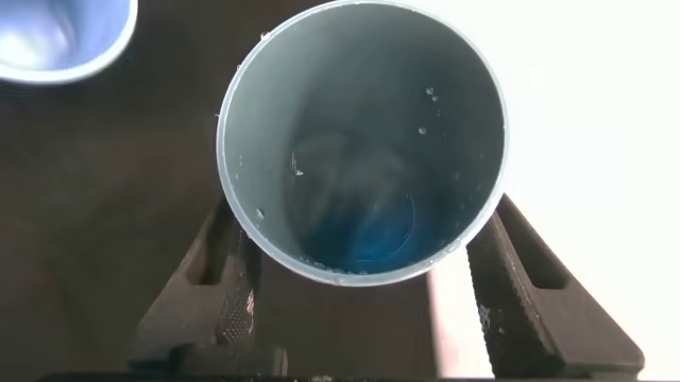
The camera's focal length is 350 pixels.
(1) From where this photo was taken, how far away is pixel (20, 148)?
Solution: 204 millimetres, roughly.
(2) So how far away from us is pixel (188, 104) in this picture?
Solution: Its depth is about 261 millimetres.
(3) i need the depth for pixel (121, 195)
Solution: That's 242 millimetres.
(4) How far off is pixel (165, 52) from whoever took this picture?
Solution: The depth is 245 millimetres.
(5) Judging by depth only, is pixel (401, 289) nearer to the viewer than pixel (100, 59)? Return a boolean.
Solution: False
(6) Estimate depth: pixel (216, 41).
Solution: The depth is 268 millimetres.
